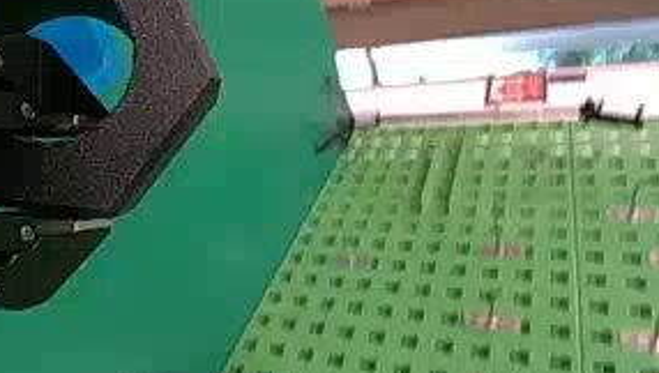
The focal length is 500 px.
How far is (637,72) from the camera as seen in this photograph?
1.378m

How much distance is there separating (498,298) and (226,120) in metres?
0.495

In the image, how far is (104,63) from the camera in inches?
17.01

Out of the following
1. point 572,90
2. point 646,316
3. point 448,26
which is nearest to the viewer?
point 646,316

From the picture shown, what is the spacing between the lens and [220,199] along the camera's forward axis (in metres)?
0.758

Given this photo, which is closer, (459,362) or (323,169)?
(459,362)

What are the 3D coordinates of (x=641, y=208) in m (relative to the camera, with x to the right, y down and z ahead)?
(0.515, 0.036, 0.837)

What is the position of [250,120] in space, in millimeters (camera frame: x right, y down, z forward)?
(-134, -111, 832)

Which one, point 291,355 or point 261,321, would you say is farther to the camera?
point 261,321

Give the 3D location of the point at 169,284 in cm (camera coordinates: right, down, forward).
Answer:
(-21.4, 13.0, 65.8)

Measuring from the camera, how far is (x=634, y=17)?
2037 millimetres

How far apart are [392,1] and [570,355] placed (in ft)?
6.985

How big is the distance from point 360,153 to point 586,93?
26.34 inches

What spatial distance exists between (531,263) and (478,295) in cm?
10.5

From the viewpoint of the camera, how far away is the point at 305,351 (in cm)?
76.6

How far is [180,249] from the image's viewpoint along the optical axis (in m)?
0.679

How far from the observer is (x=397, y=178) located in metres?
1.069

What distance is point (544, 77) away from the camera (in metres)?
1.495

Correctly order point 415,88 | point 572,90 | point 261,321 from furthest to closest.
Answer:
point 415,88 → point 572,90 → point 261,321

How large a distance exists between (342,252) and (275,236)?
0.416ft

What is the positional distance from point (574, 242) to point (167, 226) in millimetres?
629

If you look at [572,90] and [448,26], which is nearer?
[572,90]

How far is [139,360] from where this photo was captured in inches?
24.13
